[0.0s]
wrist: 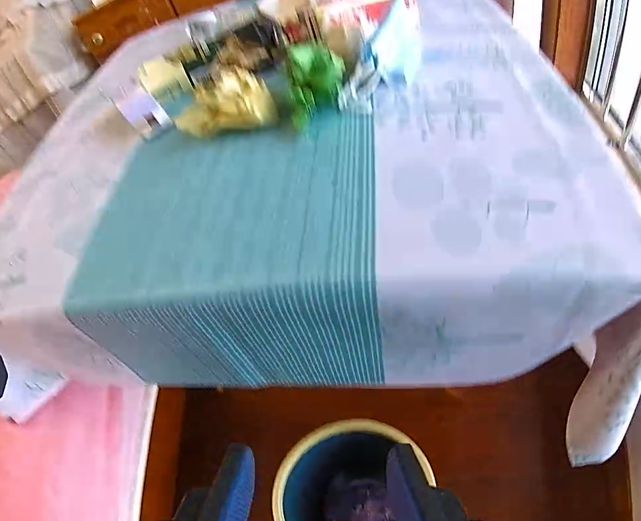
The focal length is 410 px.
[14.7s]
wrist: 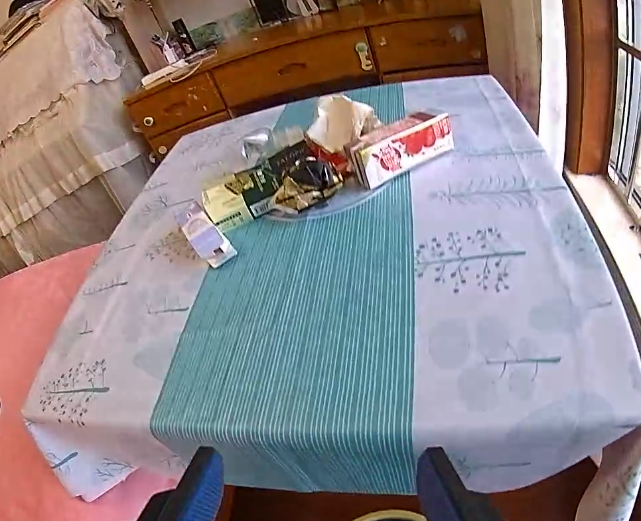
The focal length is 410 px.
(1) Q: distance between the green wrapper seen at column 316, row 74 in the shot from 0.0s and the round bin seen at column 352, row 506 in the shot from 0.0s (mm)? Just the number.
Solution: 697
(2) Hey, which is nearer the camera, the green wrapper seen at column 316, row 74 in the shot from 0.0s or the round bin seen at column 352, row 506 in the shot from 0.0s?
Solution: green wrapper
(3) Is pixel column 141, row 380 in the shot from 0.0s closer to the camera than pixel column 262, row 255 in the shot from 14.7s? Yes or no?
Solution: Yes.
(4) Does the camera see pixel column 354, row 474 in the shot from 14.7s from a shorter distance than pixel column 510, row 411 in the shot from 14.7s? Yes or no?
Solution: No.
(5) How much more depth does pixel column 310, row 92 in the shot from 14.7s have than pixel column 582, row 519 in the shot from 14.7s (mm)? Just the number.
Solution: 900
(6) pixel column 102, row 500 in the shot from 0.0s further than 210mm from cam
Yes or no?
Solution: Yes.
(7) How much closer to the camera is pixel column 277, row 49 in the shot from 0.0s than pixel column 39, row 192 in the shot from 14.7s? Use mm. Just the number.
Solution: 997
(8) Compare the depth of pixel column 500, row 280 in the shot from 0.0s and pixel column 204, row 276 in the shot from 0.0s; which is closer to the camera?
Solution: pixel column 500, row 280 in the shot from 0.0s
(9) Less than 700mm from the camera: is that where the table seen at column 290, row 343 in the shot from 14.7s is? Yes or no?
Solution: Yes.
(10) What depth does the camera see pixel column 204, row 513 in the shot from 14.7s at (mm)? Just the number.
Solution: 86
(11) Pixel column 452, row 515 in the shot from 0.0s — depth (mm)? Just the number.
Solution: 74
